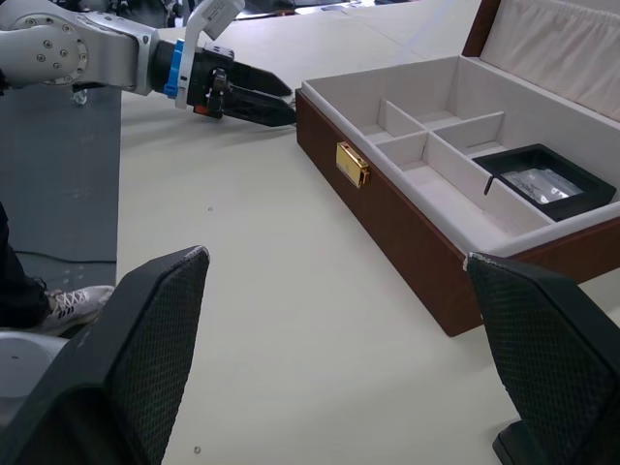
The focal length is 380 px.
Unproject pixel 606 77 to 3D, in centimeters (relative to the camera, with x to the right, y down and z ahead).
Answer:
(21.4, -11.2, 26.3)

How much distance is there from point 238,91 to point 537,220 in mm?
260

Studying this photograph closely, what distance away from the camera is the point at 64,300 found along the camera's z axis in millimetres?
1033

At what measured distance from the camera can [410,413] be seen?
0.552 feet

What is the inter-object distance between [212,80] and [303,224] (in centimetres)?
16.8

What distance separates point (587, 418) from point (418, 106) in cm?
33.8

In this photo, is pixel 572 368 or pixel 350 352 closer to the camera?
pixel 572 368

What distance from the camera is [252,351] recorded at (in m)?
0.192

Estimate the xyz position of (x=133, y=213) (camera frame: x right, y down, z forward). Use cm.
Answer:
(-12.7, -1.5, 27.4)

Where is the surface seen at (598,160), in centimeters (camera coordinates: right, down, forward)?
(20.1, -5.1, 25.5)

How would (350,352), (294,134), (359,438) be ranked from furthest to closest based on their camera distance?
(294,134) → (350,352) → (359,438)

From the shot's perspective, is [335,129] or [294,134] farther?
[294,134]

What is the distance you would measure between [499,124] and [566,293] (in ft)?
0.955

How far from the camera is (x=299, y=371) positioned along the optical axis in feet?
0.603

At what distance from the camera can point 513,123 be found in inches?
12.13

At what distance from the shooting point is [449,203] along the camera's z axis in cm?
26.8

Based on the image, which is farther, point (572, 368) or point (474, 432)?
point (474, 432)

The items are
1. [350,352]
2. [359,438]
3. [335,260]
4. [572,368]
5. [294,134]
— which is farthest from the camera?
[294,134]

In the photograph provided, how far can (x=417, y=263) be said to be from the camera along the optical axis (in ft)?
0.678

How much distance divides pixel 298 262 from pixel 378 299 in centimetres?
5.5

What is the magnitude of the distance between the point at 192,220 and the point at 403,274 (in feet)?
0.492

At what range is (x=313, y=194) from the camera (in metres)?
0.289

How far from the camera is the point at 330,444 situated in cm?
15.9
